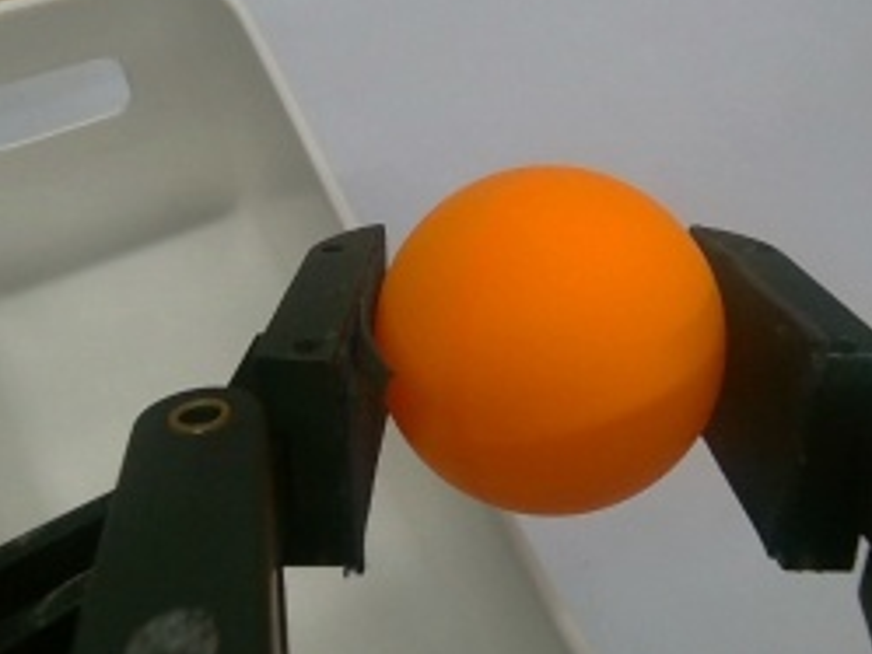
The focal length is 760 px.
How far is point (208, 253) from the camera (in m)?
0.250
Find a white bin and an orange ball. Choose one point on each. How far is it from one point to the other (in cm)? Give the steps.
White bin: pixel (54, 197), depth ≈ 21.6 cm
Orange ball: pixel (548, 309), depth ≈ 8.4 cm
Difference across the image ≈ 12.8 cm
Depth difference = 21.6 - 8.4 = 13.2 cm
Distance = √(difference across the image² + depth difference²) = √(12.8² + 13.2²) = 18.4 cm
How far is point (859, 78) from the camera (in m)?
0.333
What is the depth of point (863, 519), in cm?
7.9
